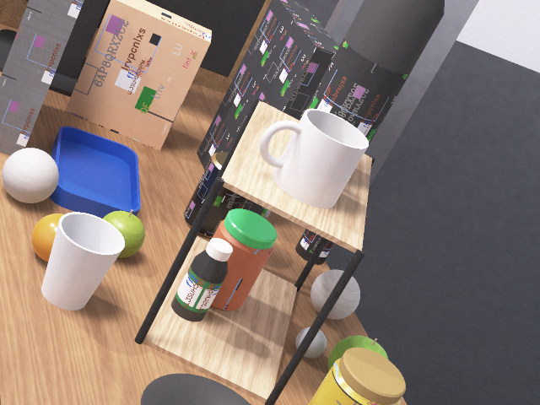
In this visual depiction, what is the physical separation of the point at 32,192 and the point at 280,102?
1.292ft

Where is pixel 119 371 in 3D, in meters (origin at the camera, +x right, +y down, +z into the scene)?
(-0.165, 0.186, 1.064)

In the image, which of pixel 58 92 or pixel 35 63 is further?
pixel 58 92

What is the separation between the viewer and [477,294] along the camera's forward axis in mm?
3262

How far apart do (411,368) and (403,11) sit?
173.4cm

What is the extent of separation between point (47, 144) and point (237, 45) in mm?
419

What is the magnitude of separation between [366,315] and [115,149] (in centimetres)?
146.6

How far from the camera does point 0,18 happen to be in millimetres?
1715

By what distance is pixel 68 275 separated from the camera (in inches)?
42.72

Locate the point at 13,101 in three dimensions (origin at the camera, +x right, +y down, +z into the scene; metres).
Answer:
(-0.347, -0.136, 1.310)

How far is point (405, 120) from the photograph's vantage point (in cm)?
330.8

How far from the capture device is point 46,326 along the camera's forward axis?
1074 millimetres

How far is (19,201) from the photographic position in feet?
4.107

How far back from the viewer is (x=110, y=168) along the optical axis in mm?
1445

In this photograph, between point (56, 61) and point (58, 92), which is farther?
point (58, 92)

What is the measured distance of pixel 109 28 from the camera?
1.481 meters

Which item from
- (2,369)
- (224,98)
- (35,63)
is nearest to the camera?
(2,369)

